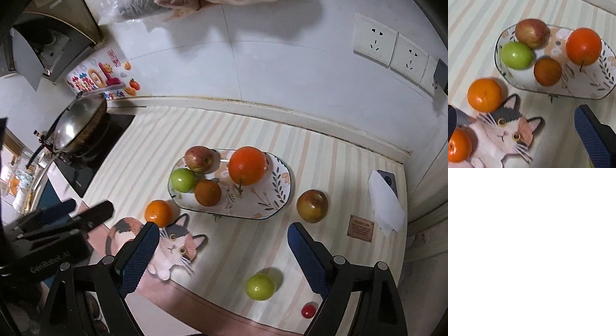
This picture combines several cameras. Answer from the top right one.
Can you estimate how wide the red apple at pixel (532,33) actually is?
7.0 centimetres
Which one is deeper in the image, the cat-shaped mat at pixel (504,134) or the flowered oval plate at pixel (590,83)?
the flowered oval plate
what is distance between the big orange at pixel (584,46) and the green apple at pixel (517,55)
13.0 centimetres
